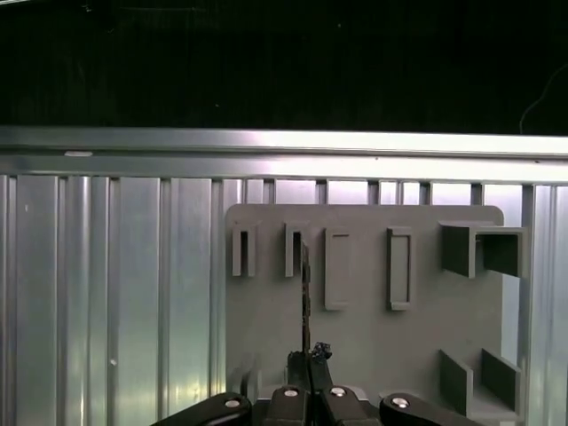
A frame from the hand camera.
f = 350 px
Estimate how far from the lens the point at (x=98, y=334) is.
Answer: Depth: 26.8 cm.
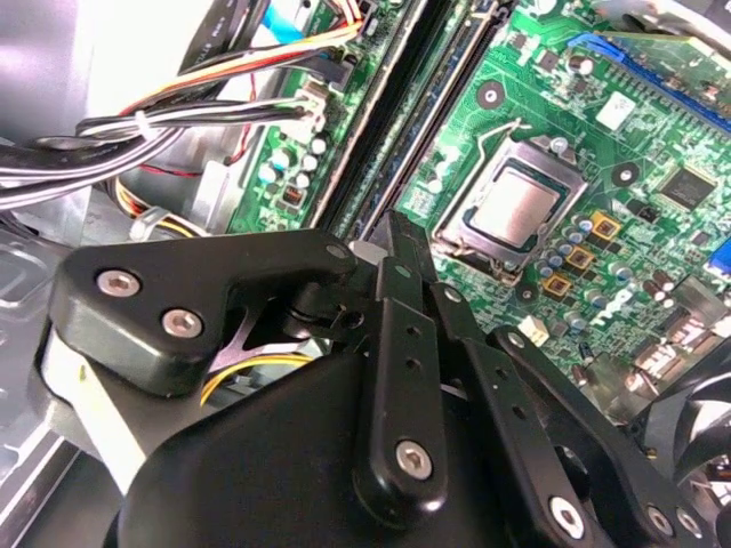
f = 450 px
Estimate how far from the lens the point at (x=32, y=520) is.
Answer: Depth: 18.1 cm.
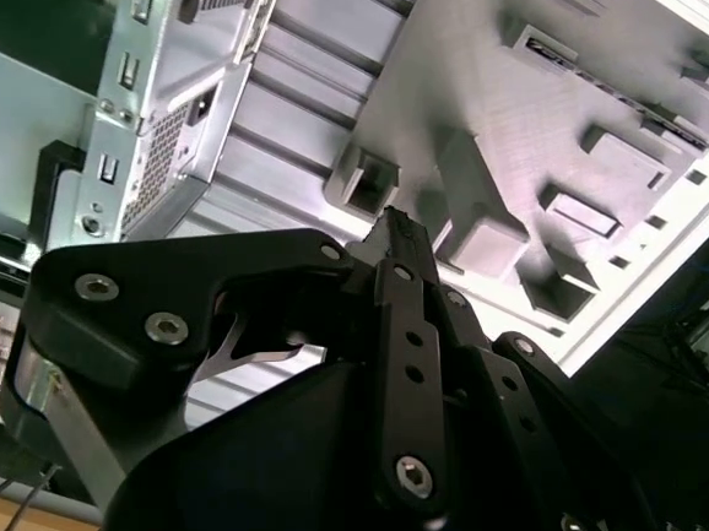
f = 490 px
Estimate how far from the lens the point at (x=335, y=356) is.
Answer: Depth: 11.3 cm.
